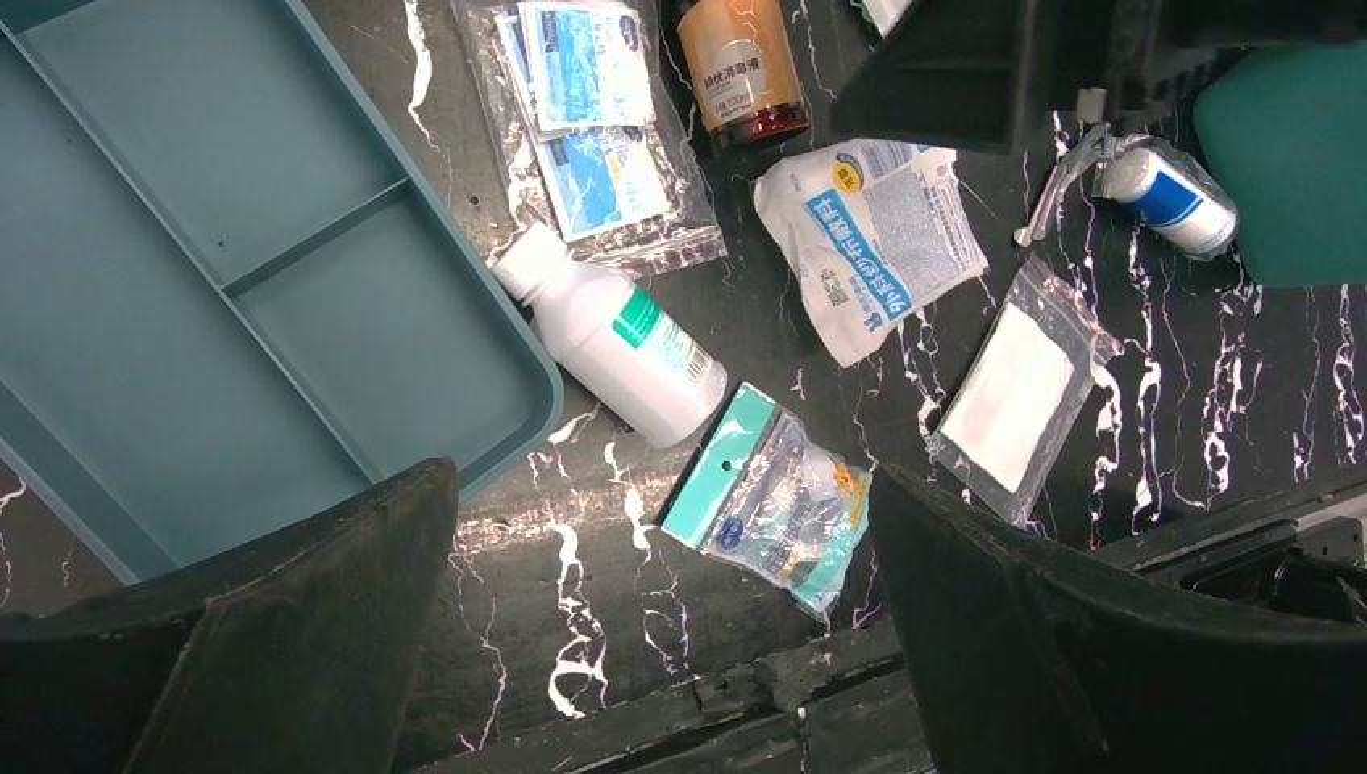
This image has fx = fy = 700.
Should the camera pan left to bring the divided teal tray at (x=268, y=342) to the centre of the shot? yes
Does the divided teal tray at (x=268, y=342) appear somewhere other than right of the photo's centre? yes
